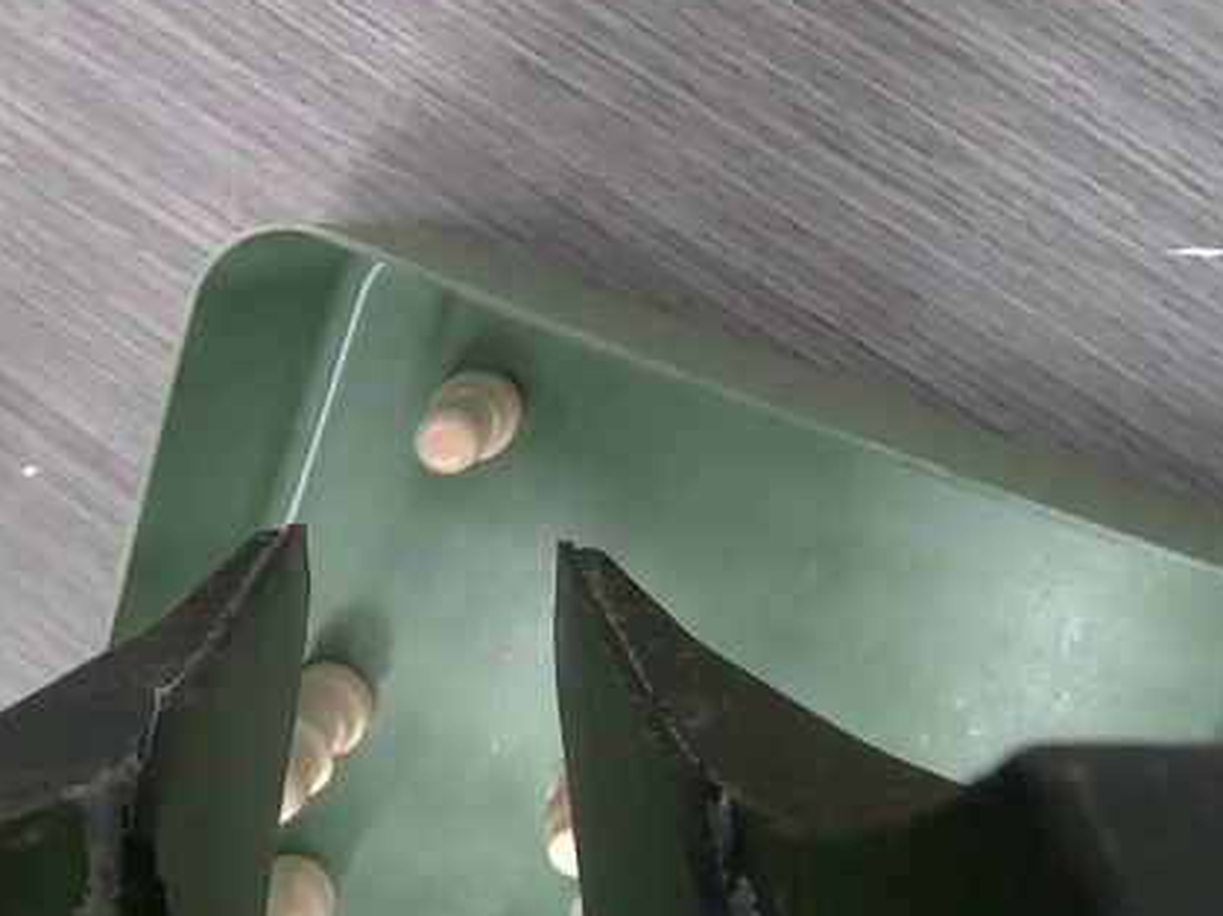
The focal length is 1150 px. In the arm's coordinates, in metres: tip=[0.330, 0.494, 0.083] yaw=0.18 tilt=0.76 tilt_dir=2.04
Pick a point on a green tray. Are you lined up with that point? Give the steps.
Green tray: pixel (911, 563)
Where the gripper would land if lowered vertically: (514, 482)
Gap right in the image: about 0.067 m
Gap up in the image: about -0.010 m
Image right, in the arm's axes = (cos(yaw), sin(yaw)) = (cos(0.18), sin(0.18)) = (0.984, 0.179)
Image up, in the arm's axes = (-sin(yaw), cos(yaw)) = (-0.179, 0.984)
Move = gap right * image right + gap up * image up = 0.067 * (0.984, 0.179) + (-0.010) * (-0.179, 0.984) = (0.068, 0.002) m
Target = tip + move = (0.330, 0.494) + (0.068, 0.002) = (0.398, 0.496) m
Length of the move = sqrt(0.068^2 + 0.002^2) = 0.068 m
Lined up (within 0.02 m)? 0.068 >= 0.02, so no
